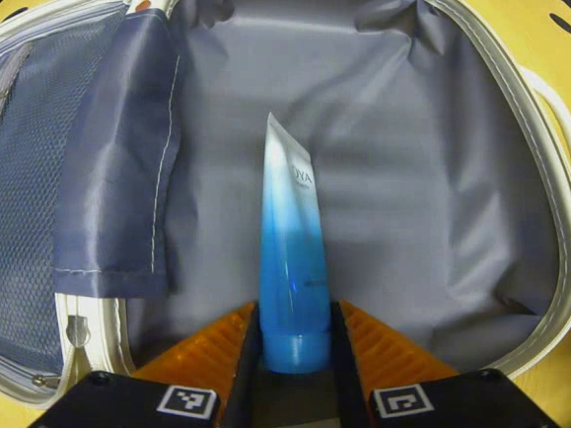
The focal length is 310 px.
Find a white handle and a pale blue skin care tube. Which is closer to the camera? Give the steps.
White handle: pixel (568, 135), depth ≈ 20.5 cm
Pale blue skin care tube: pixel (292, 285), depth ≈ 12.2 cm
Comparison: 12.2 < 20.5
Closer: pale blue skin care tube
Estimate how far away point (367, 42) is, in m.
0.213
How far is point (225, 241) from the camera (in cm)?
15.8
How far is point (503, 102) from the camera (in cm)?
15.4
